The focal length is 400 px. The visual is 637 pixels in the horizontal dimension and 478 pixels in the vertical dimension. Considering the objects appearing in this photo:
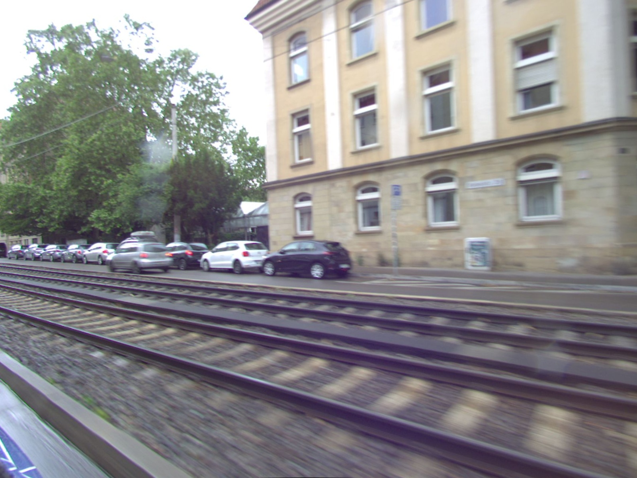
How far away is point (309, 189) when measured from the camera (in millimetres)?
20664

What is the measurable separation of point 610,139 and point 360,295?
9.33m

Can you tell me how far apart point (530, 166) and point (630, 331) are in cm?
933

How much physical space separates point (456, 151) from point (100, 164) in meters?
33.4

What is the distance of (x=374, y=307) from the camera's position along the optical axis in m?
8.92

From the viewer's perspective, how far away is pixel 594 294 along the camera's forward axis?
10.8 meters

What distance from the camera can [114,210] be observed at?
33.0 meters

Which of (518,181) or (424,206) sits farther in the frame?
(424,206)

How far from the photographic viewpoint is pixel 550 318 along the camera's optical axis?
7.28 m

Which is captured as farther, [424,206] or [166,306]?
[424,206]

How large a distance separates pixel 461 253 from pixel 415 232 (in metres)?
2.19

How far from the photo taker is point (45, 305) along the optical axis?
10928 mm

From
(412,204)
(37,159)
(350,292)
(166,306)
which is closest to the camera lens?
(166,306)

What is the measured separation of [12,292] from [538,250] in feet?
61.6

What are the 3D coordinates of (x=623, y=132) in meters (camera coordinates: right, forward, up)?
(9.50, 12.60, 3.22)

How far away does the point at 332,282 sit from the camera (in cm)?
1510

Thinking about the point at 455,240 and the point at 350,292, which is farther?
the point at 455,240

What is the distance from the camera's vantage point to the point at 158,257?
1717 cm

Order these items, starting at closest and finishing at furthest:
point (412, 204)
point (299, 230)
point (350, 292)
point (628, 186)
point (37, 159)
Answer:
point (350, 292), point (628, 186), point (412, 204), point (299, 230), point (37, 159)

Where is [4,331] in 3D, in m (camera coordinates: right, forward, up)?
(-6.01, 7.49, -1.72)

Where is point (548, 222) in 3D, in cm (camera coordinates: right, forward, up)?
(806, 1412, 54)

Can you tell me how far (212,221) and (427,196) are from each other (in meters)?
15.2

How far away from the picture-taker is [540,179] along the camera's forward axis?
46.2ft
